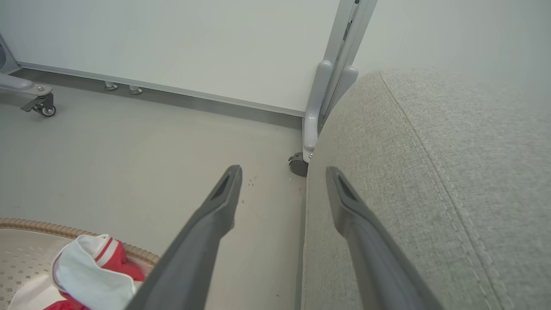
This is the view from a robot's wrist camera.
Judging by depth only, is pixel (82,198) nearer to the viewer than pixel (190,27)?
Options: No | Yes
Yes
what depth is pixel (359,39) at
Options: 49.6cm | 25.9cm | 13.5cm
49.6cm
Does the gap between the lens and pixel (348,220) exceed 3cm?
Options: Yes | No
Yes
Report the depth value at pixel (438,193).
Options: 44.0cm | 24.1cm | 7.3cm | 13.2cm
13.2cm
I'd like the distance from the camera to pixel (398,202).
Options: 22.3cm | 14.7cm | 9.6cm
14.7cm
